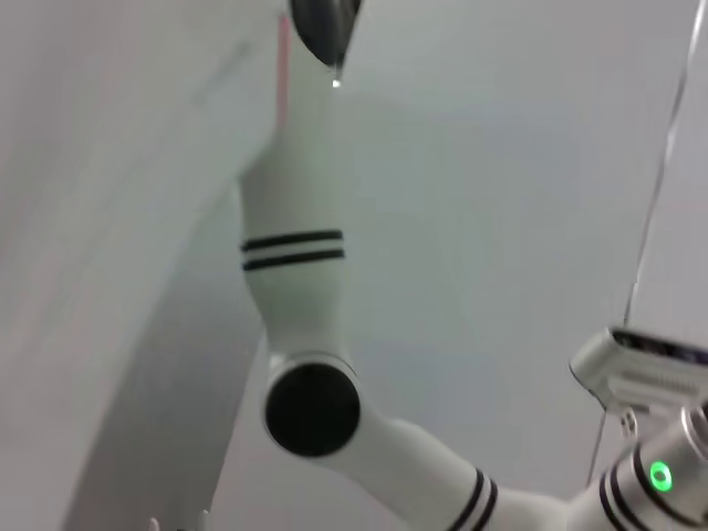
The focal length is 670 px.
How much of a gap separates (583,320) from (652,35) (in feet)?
1.119

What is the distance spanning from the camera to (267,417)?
16.69 inches

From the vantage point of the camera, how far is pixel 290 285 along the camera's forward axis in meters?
0.433

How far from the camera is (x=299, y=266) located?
431 mm

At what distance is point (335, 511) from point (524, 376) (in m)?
0.261

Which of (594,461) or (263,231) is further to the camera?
(594,461)

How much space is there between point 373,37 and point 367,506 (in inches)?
22.21

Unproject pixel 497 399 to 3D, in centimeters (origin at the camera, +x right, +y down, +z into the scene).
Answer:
(14.8, 14.5, 73.5)

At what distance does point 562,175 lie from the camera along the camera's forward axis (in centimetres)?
76.7

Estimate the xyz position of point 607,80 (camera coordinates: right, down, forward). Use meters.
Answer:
(0.284, -0.215, 0.779)

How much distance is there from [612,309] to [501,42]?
1.124 ft

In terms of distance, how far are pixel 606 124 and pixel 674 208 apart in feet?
0.396

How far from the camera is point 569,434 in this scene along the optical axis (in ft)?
2.341

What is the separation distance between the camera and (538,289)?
2.455 ft

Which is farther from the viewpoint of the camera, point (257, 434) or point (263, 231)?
point (257, 434)

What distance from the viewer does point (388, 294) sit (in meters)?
0.780

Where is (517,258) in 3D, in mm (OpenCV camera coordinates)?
(176, -10, 759)

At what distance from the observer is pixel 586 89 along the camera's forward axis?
0.781 meters

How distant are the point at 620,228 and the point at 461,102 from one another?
0.771 ft

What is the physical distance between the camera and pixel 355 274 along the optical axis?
0.791m
